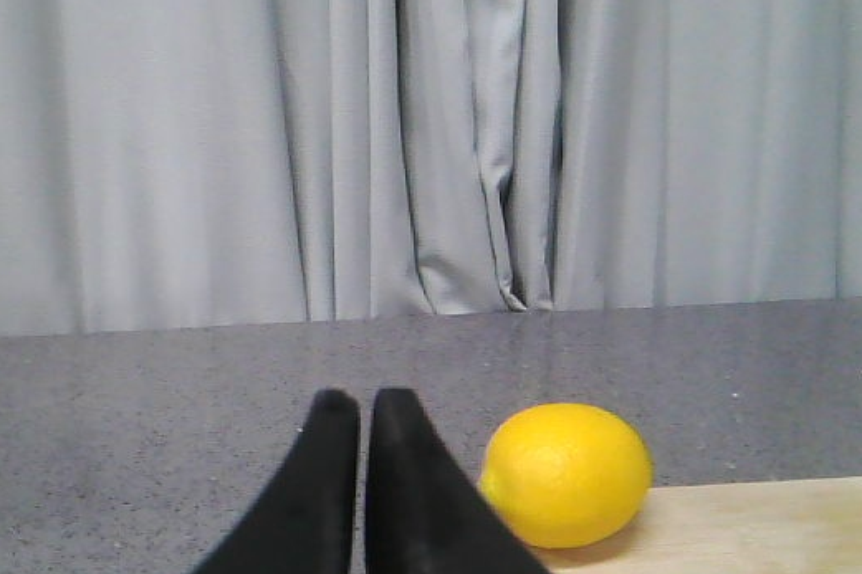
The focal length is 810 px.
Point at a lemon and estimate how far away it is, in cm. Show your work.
Position in the image: (566, 478)
Edges: (482, 474), (651, 474)
Size in the image = 651 - 482 = 169 px
Real size ≈ 8.0 cm
Depth = focal length × real size / size in the image = 810 × 8.0 / 169 = 38.3 cm
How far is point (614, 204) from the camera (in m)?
0.784
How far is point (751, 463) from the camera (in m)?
0.512
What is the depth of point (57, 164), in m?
0.698
